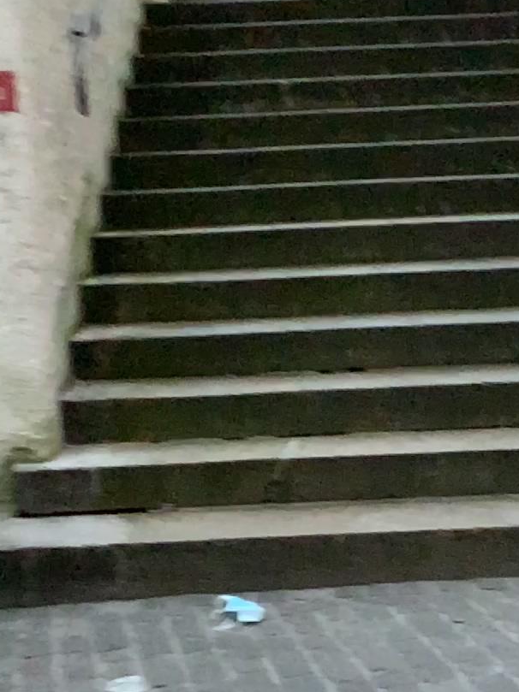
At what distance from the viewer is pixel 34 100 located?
4608 millimetres

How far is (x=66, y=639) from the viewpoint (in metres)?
3.72

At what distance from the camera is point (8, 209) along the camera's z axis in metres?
4.48

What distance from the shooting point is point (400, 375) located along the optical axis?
4.80 m

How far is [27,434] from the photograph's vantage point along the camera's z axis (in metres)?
4.49

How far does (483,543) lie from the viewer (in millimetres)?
4072

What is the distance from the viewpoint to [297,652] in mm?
3516

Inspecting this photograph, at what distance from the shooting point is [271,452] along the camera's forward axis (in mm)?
4472
